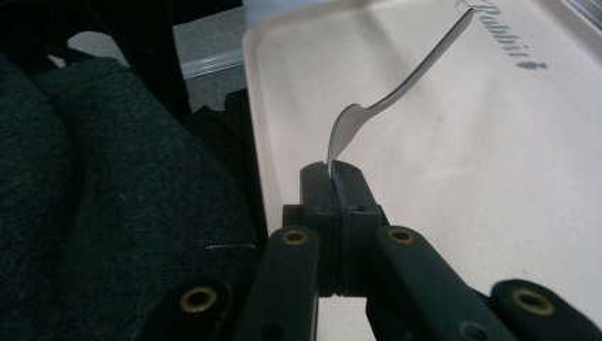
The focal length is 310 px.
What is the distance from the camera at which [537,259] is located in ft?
0.554

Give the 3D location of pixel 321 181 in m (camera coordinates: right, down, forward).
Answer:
(0.007, 0.004, 0.106)

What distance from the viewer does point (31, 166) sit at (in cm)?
17.9

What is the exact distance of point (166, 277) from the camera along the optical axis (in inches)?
8.04

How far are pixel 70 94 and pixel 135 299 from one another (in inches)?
6.54

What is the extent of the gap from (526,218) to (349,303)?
115mm

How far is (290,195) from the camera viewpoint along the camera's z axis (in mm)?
210

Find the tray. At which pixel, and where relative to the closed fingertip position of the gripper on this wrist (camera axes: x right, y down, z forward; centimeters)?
(499, 176), offset (11.8, -0.2, 8.3)

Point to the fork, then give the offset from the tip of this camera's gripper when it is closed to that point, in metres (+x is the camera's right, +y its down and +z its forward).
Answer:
(398, 88), offset (0.066, -0.069, 0.124)

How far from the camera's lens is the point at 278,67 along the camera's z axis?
10.73 inches

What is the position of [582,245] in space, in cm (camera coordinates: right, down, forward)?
(15.6, 4.1, 16.9)

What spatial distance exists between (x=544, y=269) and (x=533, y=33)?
0.196m

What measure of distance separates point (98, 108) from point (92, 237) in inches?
3.96

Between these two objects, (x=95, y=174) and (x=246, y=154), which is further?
(x=246, y=154)

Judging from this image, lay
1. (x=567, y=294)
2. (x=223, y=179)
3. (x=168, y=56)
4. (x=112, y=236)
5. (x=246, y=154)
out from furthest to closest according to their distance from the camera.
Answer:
(x=168, y=56) > (x=246, y=154) > (x=223, y=179) > (x=112, y=236) > (x=567, y=294)

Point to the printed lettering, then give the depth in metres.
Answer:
(506,34), 0.256 metres

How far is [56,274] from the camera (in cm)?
18.2

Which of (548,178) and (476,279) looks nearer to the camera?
(476,279)

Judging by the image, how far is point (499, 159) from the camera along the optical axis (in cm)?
20.1

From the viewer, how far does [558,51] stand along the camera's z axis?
0.239 m
